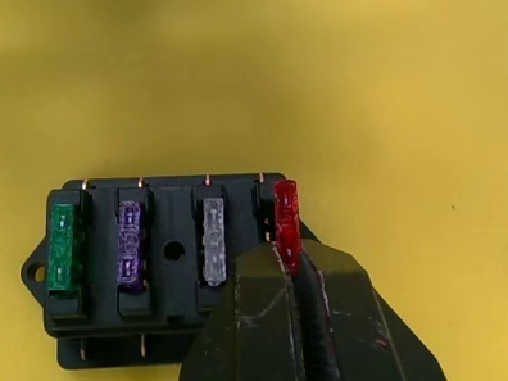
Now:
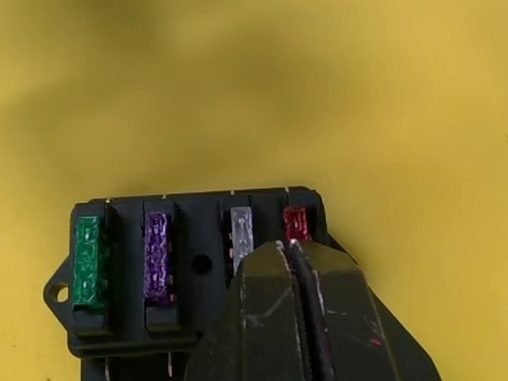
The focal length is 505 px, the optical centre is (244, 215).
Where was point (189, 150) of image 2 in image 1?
[155, 148]
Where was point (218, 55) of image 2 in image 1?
[203, 60]
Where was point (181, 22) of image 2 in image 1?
[174, 15]
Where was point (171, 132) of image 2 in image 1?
[141, 126]
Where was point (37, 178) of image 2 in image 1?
out of view
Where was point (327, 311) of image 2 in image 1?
on the gripper
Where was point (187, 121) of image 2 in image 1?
[160, 118]
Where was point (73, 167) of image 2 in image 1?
[38, 136]
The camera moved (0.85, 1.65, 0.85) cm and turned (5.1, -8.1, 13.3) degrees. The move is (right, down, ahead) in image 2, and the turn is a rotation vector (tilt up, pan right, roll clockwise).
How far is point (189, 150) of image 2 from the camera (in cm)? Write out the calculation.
Same point in image 1: (155, 148)
Lens distortion: small
Without the rotation = (155, 148) rotated by (-5.1, 8.1, -13.3) degrees = (220, 207)
Shift in y = 207 - 150 = 57 px
Pixels from centre = 207 - 215 = -8 px
Depth = (focal length * move down - pixels from centre * move ahead) / shift = (505 * 1.65 - (-8) * 0.85) / 57 = (833.25 - (-6.8)) / 57 = 840.05 / 57 = 14.7 cm
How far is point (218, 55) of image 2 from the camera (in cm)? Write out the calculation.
Same point in image 1: (203, 60)
Lens distortion: small
Without the rotation = (203, 60) rotated by (-5.1, 8.1, -13.3) degrees = (246, 113)
Shift in y = 113 - 55 = 58 px
Pixels from centre = 113 - 215 = -102 px
Depth = (focal length * move down - pixels from centre * move ahead) / shift = (505 * 1.65 - (-102) * 0.85) / 58 = (833.25 - (-86.7)) / 58 = 919.95 / 58 = 15.9 cm
